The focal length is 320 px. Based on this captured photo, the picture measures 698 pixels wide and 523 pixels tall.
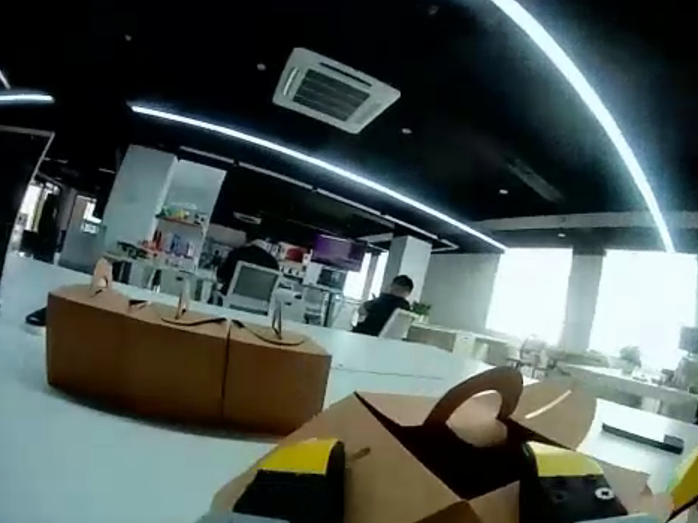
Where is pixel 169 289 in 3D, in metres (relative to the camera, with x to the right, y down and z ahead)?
(-1.824, 0.205, 2.799)

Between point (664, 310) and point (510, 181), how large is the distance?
2842 millimetres

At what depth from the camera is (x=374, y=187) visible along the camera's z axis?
14.732 ft

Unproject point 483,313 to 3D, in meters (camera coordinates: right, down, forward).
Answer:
(2.211, 0.838, 4.826)

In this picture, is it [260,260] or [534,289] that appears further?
[534,289]

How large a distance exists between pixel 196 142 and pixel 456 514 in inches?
213.14

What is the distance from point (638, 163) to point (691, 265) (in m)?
2.44

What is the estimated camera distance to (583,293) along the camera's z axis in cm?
369.5

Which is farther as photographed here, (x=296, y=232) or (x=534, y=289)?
(x=296, y=232)

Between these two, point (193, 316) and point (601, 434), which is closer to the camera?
point (193, 316)

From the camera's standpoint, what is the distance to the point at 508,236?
4.84 metres

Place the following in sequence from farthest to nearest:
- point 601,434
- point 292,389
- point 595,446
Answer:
point 601,434
point 595,446
point 292,389

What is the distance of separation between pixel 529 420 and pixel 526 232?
5.22 m

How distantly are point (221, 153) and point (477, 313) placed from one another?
5034mm

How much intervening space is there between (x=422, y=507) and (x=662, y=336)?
476.9cm

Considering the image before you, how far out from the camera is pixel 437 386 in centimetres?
59.0

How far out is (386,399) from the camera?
0.16 meters

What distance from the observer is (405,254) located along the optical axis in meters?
5.58

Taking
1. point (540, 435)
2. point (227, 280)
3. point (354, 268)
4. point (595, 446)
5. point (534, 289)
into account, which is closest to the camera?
point (540, 435)

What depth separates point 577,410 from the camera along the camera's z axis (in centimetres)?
15.1

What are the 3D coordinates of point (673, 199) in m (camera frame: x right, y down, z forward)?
(3.541, -0.909, 2.098)

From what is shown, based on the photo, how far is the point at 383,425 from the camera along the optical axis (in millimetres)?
132

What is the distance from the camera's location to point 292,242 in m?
6.14
